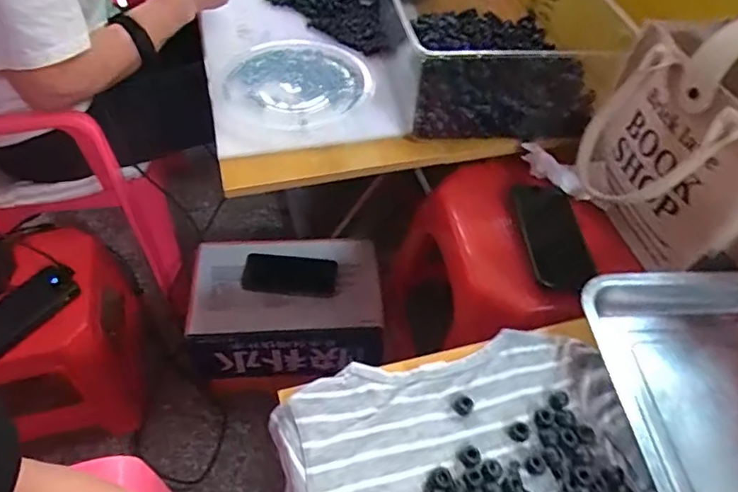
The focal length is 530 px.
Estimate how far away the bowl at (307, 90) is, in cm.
79.6
